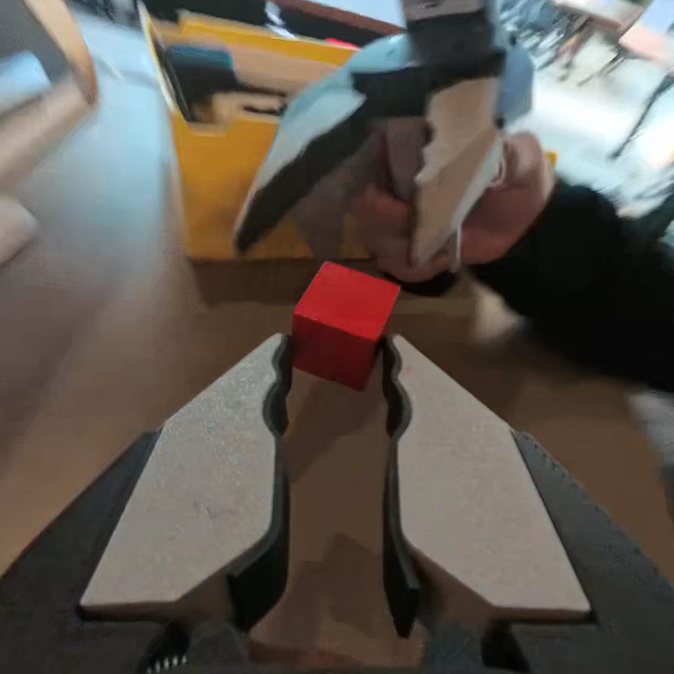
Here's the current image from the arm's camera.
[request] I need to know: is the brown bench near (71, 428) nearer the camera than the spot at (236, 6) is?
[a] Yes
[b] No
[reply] [a] Yes
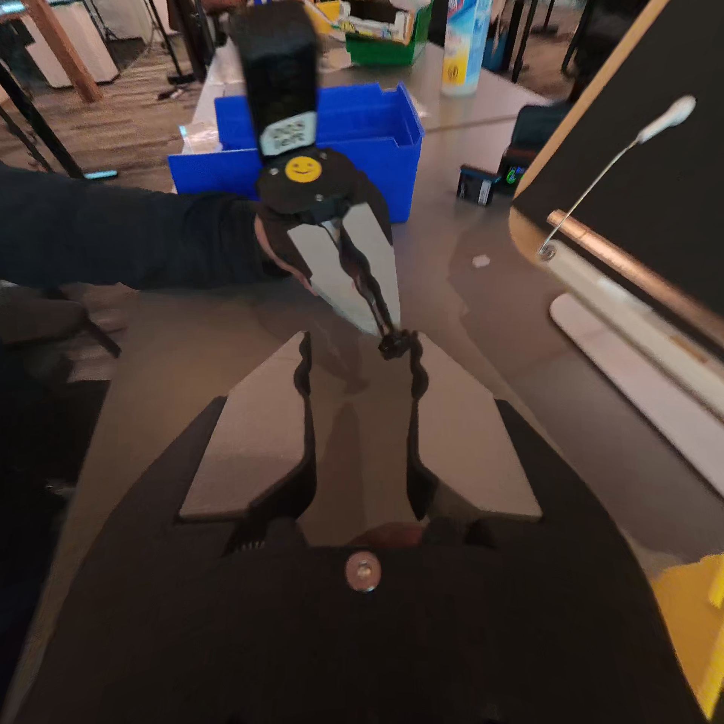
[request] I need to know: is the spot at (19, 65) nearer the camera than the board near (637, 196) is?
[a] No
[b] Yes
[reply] [a] No
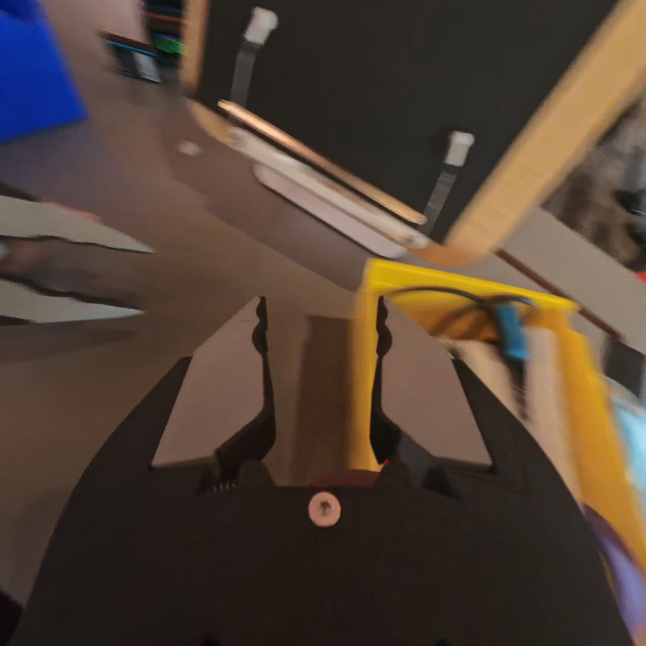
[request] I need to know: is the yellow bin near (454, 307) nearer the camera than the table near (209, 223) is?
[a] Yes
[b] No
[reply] [a] Yes
